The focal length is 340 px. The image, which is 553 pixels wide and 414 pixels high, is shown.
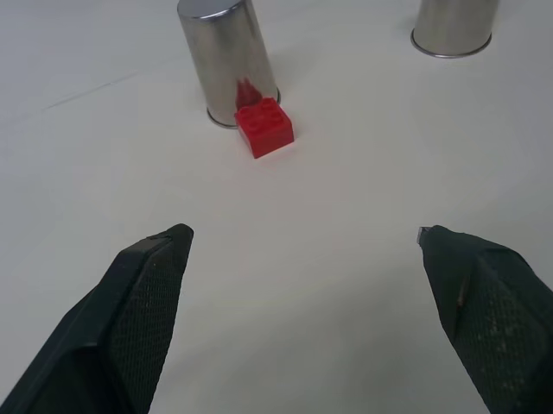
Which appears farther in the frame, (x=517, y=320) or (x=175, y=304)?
(x=175, y=304)

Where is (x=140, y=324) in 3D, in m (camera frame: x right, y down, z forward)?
(-0.027, 0.023, 0.067)

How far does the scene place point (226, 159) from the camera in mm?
256

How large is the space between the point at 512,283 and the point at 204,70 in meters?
0.229

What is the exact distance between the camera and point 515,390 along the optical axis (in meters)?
0.062

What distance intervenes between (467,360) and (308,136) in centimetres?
20.1

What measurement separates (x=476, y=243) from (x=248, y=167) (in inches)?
7.38

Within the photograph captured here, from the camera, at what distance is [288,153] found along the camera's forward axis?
0.816 ft

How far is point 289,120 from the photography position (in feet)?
0.796

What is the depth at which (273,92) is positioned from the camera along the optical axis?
0.266 m

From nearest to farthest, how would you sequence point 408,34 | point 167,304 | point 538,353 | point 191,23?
1. point 538,353
2. point 167,304
3. point 191,23
4. point 408,34

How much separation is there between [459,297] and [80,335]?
0.078 metres

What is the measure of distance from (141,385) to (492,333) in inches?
2.79

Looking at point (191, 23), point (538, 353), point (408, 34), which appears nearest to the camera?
point (538, 353)

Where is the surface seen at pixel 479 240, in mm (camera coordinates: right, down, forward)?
(48, 7, 80)

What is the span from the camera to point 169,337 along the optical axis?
0.084 meters

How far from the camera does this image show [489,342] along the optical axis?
68mm

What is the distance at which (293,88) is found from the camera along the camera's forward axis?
0.943 feet

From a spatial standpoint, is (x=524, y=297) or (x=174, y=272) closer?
(x=524, y=297)

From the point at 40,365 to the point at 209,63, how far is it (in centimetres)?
21.8

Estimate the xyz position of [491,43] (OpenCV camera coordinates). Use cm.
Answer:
(18.1, -14.0, 28.3)

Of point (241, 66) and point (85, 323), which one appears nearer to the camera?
point (85, 323)

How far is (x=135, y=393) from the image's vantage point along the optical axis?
0.210ft
